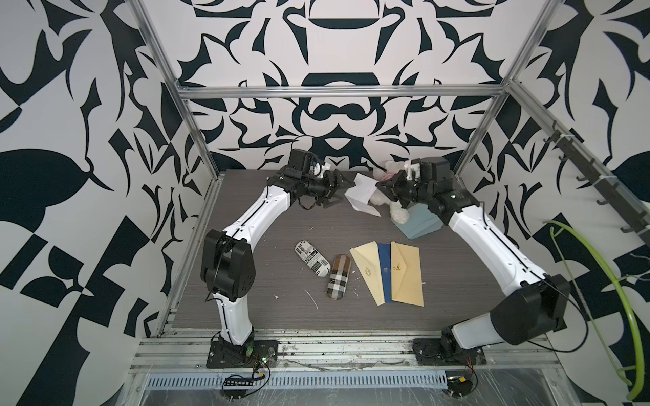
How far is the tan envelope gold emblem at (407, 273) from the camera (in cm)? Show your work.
True size ≈ 20.6 cm
Edges: (407, 245), (407, 301)
Size in the image = 301 − 245 = 56 px
Focal length ≈ 260 px
Distance from the camera = focal length × true size / size in the image = 260 × 20.6 / 56 = 95.6 cm
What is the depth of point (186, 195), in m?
0.995
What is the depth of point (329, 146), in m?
1.157
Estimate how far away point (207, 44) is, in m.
0.828
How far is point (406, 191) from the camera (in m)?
0.683
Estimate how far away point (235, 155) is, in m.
1.177
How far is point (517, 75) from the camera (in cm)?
88.2
